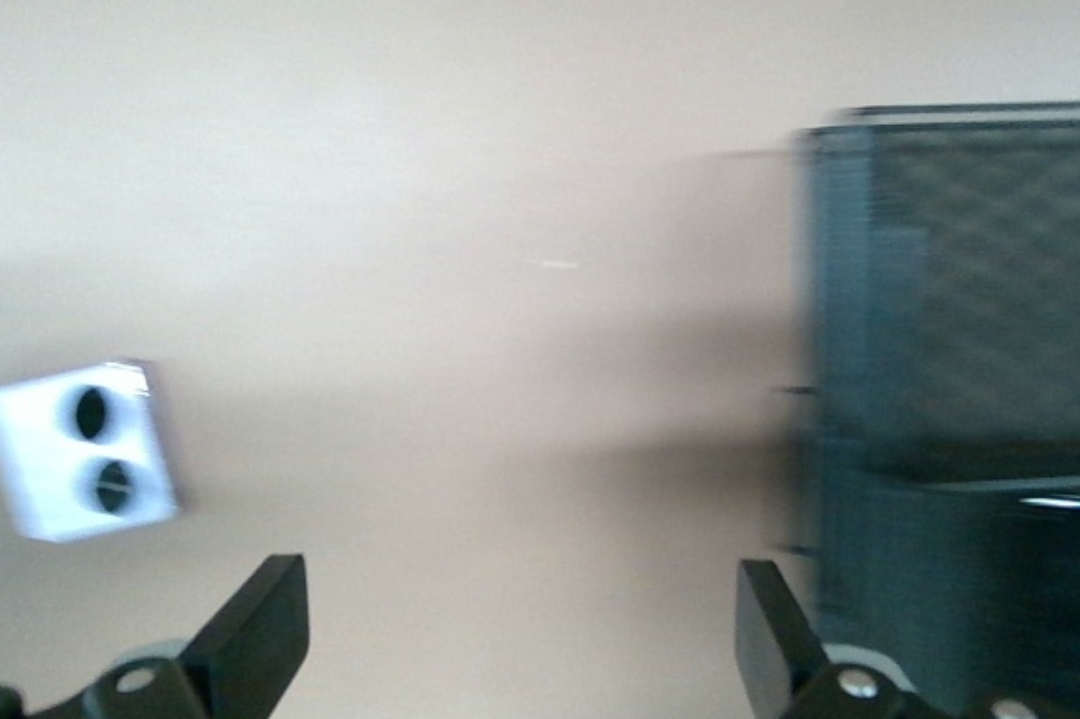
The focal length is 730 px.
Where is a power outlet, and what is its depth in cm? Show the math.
Position in the image: (82, 451)
Edges: (57, 375), (96, 534)
Span in pixels = √((96 − 57)² + (534 − 375)²) = 164 px
Actual span ≈ 9.0 cm
Distance = focal length × actual span ÷ span in pixels = 730 × 9.0 ÷ 164 = 40.1 cm
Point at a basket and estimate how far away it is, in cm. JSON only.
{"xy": [997, 234], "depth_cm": 38.2}
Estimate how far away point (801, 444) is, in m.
0.394
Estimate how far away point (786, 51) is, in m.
0.375
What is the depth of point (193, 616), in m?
0.405
